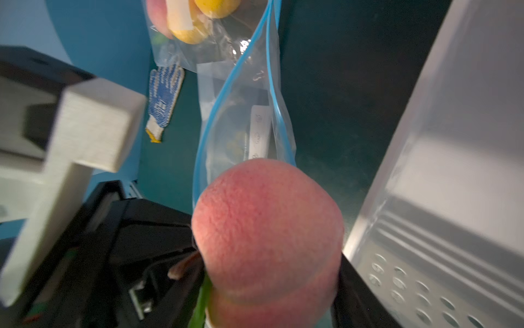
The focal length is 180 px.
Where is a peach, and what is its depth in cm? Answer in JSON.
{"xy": [268, 226], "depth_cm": 6.9}
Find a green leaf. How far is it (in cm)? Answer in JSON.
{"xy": [201, 309], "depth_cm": 7.3}
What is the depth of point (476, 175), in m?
0.135
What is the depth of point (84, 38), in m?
0.443
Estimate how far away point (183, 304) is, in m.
0.063
